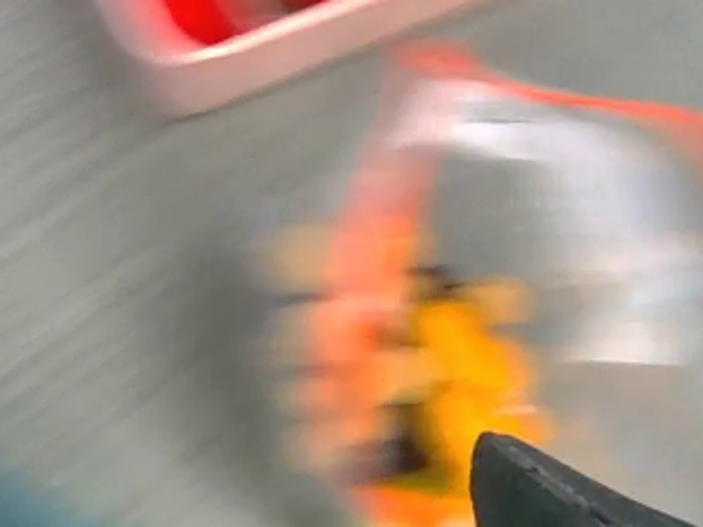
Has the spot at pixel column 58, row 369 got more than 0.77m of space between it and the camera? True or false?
false

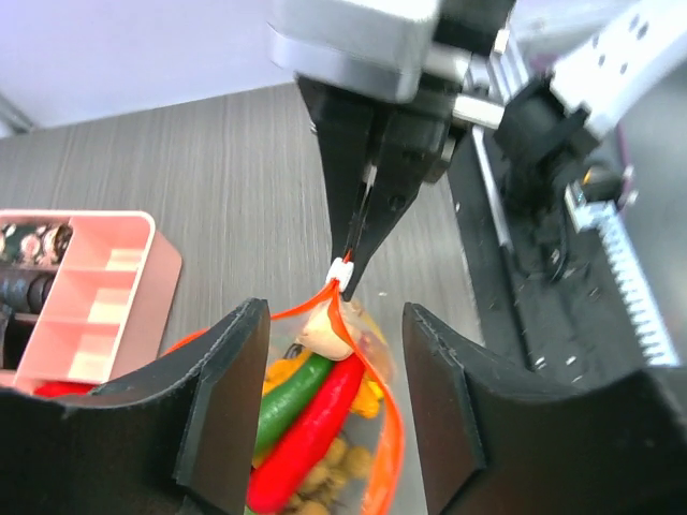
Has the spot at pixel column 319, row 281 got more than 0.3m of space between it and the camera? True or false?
true

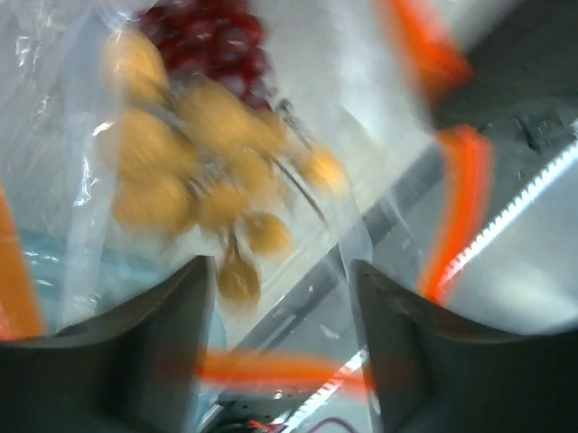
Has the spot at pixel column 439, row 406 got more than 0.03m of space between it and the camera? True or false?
true

